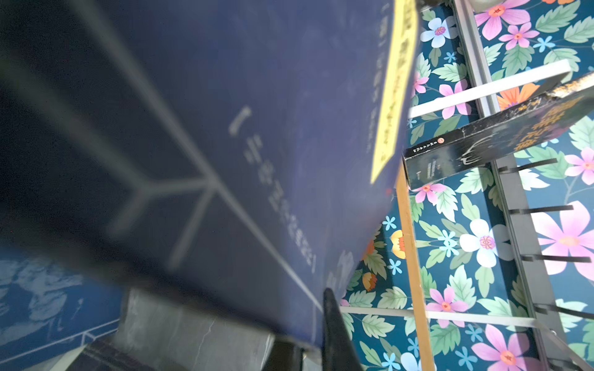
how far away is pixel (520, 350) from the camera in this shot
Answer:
37.8cm
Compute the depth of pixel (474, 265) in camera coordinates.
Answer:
43.2cm
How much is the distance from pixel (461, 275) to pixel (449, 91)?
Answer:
40.3cm
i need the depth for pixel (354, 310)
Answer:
50.5cm
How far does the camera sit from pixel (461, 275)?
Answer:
43.7cm
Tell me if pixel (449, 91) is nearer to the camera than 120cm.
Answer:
yes
